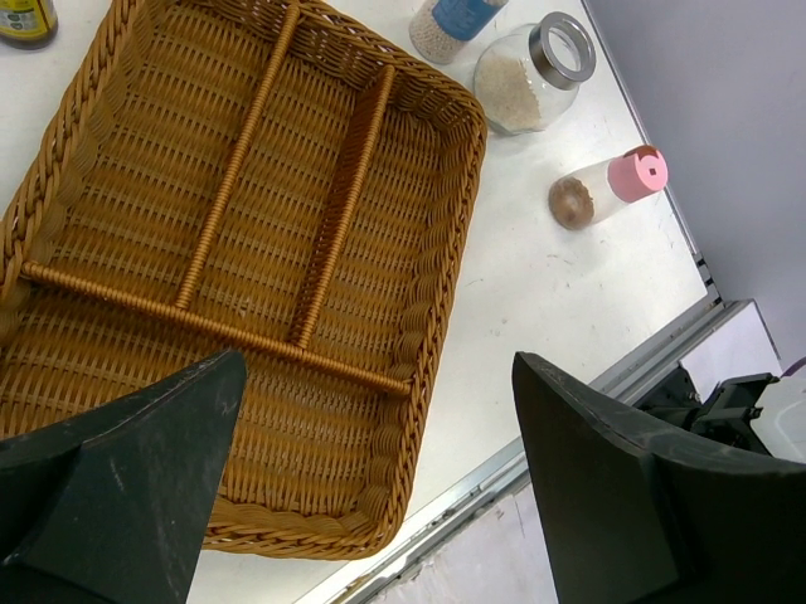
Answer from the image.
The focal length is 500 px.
Wider than 3 cm? I mean the pink-capped bottle near (595, 191).
A: No B: Yes
B
Let me know the depth of the tray.
A: 21 cm B: 40 cm C: 11 cm
B
